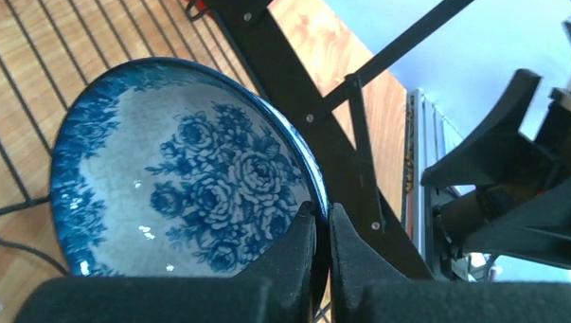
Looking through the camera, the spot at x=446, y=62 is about 26 inches away.
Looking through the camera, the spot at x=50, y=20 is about 11 inches away.
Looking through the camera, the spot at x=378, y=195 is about 12 inches away.
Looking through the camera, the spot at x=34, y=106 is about 9 inches away.
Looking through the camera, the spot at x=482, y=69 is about 26 inches away.
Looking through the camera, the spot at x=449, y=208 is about 18 inches away.
